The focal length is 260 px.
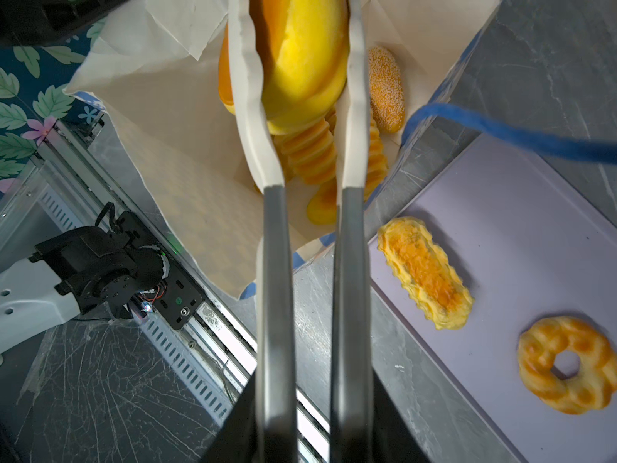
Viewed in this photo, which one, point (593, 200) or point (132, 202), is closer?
point (593, 200)

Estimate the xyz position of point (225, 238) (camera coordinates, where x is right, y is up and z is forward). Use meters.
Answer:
(-0.043, -0.003, 0.136)

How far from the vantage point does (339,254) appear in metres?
0.07

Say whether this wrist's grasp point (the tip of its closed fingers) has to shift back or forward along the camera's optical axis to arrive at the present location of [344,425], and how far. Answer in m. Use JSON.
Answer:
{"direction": "back", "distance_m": 0.037}

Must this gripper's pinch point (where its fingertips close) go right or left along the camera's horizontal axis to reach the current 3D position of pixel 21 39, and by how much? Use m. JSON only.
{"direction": "left", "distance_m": 0.125}

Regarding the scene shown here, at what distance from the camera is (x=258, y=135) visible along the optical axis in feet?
0.26

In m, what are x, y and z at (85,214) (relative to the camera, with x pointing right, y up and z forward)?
(-0.391, 0.028, 0.458)

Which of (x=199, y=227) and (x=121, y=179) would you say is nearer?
(x=199, y=227)

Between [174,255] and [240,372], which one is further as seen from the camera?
[174,255]

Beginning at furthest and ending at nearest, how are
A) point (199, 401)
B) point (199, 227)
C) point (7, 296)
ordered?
point (199, 401), point (7, 296), point (199, 227)

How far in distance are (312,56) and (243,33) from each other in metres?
0.02

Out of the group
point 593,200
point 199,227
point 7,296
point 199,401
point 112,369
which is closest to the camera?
point 199,227

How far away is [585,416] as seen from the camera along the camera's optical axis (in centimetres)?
32.3

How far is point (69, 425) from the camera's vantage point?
1.464 ft

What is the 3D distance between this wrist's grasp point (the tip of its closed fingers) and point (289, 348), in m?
0.04

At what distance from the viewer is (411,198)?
0.37 metres

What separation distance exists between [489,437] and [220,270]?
0.43 metres

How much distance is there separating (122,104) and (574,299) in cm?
50.7

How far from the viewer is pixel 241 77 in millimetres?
87

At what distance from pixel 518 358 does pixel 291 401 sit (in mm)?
406

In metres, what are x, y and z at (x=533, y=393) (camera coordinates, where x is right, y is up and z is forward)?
(0.289, -0.195, 0.333)

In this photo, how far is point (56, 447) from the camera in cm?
44.9

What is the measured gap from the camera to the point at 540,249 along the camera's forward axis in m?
0.33

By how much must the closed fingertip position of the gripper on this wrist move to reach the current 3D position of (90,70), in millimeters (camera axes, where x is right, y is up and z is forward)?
(-119, 129, 44)

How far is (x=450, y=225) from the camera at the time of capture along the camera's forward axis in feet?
1.16

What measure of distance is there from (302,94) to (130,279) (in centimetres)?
33.6

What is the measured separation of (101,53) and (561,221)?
48.7cm
